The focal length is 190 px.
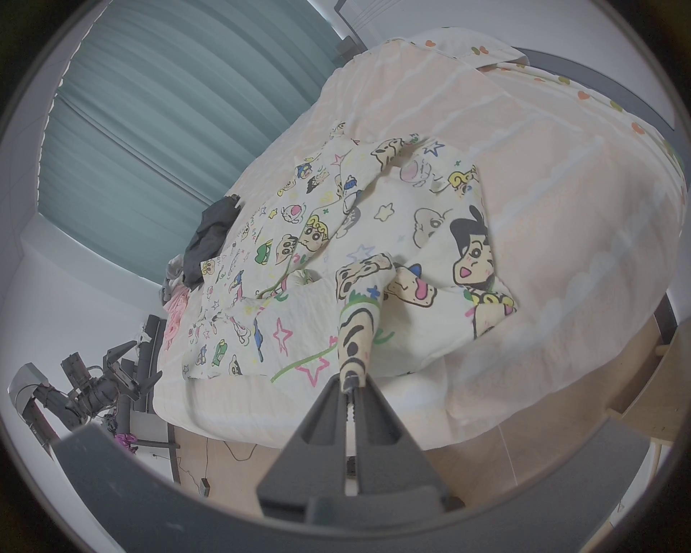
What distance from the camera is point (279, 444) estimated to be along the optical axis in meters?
0.165

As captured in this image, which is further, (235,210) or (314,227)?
(235,210)

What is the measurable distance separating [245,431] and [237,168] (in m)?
1.778

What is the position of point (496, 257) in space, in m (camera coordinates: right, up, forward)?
(0.103, 0.013, 0.105)

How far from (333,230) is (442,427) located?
0.205 m

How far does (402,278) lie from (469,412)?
0.328ft

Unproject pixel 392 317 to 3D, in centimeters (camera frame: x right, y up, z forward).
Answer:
(2.7, -2.3, 10.2)

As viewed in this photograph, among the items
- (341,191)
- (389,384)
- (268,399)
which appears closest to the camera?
(389,384)

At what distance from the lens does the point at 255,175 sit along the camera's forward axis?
2.453ft

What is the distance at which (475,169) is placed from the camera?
12.1 cm

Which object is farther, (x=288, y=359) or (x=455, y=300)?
(x=288, y=359)

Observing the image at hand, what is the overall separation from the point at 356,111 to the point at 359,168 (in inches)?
6.92

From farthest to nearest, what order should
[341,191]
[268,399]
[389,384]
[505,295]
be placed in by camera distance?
[341,191] → [268,399] → [389,384] → [505,295]

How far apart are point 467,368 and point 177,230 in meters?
2.367

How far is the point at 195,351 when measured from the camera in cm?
32.2

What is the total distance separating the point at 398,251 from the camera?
0.148 m

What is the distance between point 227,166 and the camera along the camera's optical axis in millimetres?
1274

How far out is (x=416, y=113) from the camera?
20.9 cm

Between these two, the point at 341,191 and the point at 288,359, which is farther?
the point at 341,191

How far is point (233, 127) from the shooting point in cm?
105.3

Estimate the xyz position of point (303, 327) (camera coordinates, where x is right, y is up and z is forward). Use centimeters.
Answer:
(-2.9, -3.6, 12.8)

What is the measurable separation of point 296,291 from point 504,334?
0.148 meters

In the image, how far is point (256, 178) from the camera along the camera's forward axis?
2.245 ft
